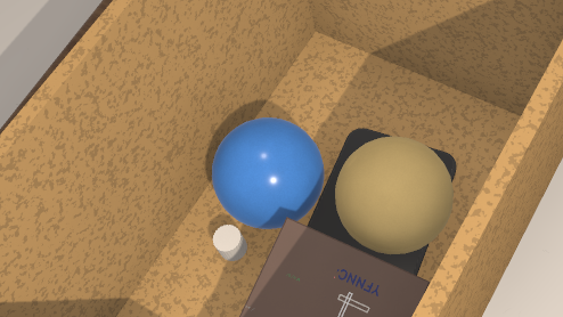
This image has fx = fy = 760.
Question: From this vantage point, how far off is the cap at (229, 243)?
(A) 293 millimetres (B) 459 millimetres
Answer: (B) 459 millimetres

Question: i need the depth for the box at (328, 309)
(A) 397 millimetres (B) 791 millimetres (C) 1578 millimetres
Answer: (A) 397 millimetres

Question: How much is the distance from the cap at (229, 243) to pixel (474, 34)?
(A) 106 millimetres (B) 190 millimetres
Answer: (B) 190 millimetres

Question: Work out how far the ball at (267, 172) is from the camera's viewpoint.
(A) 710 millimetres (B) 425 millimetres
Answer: (B) 425 millimetres

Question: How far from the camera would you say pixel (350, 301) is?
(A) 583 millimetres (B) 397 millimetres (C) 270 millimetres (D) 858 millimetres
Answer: (B) 397 millimetres

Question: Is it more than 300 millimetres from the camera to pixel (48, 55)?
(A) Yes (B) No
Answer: (A) Yes

